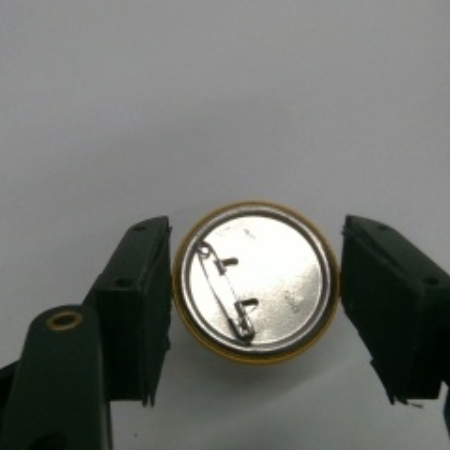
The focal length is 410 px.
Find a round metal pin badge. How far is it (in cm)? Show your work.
Position in the image: (255, 267)
Opposite edges: (173, 283), (336, 283)
Apparent size = 336 - 173 = 163 px
Real size ≈ 3.6 cm
Distance from the camera = focal length · real size / apparent size = 410 · 3.6 / 163 = 9.1 cm
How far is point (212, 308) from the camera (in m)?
0.088
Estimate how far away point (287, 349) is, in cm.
8.6
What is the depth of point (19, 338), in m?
0.129
